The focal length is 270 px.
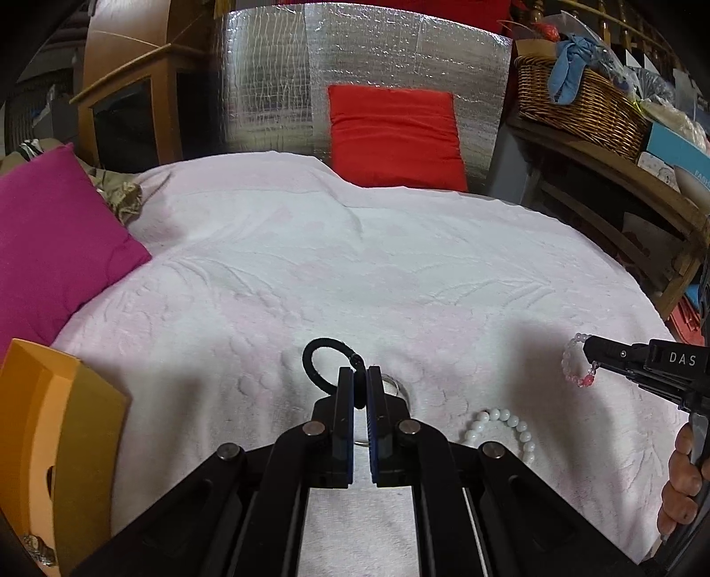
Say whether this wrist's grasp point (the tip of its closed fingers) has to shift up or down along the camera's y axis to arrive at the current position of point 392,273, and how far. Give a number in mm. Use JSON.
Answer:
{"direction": "up", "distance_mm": 71}

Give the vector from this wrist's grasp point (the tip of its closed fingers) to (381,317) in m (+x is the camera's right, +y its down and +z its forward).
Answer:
(0.026, -0.023, 0.122)

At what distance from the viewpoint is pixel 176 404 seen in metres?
0.173

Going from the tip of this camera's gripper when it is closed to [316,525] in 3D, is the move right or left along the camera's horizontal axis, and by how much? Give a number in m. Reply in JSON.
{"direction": "left", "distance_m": 0.023}

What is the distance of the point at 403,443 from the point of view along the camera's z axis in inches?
2.92

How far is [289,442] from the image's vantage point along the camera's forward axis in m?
0.072

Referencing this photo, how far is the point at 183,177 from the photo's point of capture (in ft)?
1.397

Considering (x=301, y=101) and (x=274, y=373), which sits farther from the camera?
(x=301, y=101)

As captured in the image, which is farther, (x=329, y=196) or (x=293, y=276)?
(x=329, y=196)

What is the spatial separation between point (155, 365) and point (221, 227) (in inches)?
11.77

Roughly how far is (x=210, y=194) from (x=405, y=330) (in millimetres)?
426

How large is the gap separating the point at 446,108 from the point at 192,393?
3.158 feet

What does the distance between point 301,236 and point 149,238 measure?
0.322m

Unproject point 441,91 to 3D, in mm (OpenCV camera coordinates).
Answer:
(293, -719, 673)

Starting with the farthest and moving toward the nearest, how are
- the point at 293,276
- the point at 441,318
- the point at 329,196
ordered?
the point at 329,196 → the point at 293,276 → the point at 441,318

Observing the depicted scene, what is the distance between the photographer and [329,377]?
8.25 inches

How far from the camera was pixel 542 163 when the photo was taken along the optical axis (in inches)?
32.08

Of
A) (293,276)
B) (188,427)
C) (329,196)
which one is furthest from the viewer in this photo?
(329,196)

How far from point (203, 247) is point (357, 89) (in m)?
0.689

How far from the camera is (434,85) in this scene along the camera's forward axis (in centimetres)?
66.1

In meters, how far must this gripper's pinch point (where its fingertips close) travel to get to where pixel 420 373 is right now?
0.101

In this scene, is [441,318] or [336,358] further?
[441,318]

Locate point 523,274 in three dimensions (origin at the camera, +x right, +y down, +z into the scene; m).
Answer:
(0.236, -0.042, 0.325)

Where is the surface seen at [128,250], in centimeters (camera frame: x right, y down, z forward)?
(-35.8, -8.5, 31.4)

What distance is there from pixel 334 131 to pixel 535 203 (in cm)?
87.9

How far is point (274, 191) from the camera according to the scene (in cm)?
43.7

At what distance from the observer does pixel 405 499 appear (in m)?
0.140
